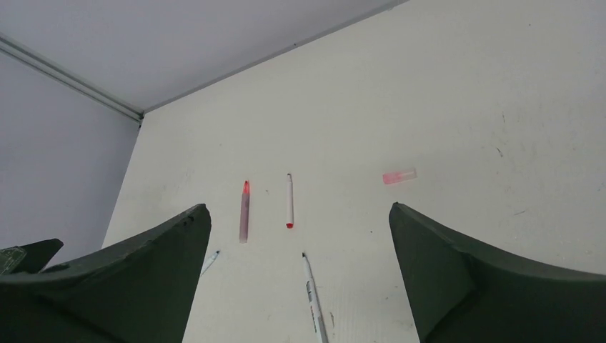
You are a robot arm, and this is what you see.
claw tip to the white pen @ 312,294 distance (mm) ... 269
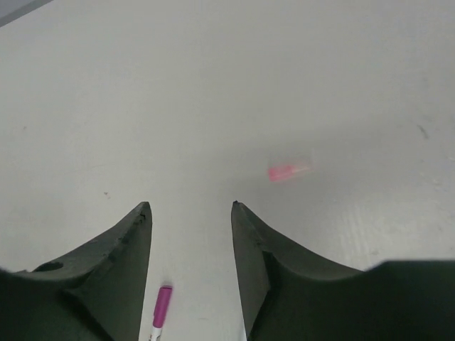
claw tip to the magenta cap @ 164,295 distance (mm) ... 201
